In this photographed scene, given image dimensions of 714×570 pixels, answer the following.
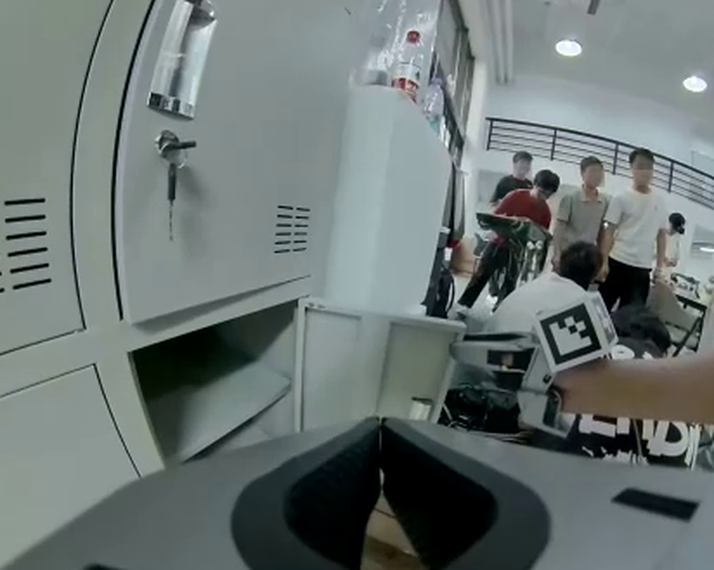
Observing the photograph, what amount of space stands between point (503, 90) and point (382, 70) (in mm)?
5144

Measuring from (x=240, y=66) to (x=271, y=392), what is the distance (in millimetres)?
518

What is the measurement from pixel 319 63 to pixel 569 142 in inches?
215.05

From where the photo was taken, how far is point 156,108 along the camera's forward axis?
0.495 feet

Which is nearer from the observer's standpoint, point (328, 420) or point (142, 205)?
point (142, 205)

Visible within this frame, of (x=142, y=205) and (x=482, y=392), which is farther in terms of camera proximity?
(x=482, y=392)

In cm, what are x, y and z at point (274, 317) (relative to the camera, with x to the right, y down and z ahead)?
(-16.4, 6.5, 50.8)

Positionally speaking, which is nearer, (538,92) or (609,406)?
(609,406)

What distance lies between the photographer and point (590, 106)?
10.188 feet

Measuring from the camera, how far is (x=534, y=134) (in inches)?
145.81

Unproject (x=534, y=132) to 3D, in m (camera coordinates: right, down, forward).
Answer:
(3.140, -2.766, 3.698)

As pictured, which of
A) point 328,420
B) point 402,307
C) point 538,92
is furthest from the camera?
point 538,92

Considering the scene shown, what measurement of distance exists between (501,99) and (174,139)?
18.441ft

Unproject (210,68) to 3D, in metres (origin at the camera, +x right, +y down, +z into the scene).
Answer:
(-0.130, -0.188, 0.175)

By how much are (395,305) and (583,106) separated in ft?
18.682

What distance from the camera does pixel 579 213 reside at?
1.489 metres

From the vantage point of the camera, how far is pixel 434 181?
0.666 meters

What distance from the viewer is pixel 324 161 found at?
363 mm

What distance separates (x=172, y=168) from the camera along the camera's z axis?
0.510 ft

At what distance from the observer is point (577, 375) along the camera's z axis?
226 mm

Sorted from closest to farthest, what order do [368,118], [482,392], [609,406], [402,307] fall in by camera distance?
[609,406], [368,118], [402,307], [482,392]

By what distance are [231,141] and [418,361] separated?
0.386m

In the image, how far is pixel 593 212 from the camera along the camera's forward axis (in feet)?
4.699
